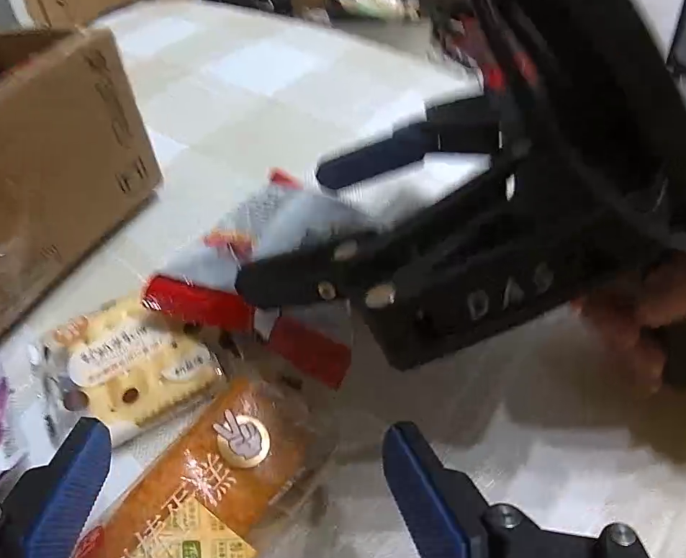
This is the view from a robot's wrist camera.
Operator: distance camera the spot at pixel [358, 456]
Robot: around 16.6 centimetres
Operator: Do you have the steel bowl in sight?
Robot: no
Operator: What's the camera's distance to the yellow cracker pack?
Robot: around 16.3 centimetres
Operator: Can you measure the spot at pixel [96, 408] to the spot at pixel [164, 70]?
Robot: around 32.8 centimetres
